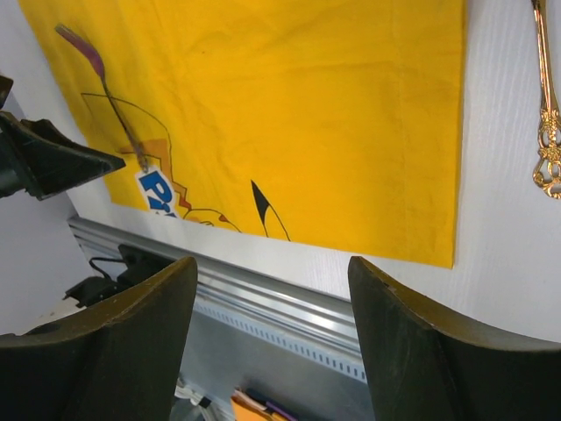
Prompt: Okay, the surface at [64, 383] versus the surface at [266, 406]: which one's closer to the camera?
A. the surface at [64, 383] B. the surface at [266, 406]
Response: A

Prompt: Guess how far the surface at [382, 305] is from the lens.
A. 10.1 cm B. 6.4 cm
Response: A

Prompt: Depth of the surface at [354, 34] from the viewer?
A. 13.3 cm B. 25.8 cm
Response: B

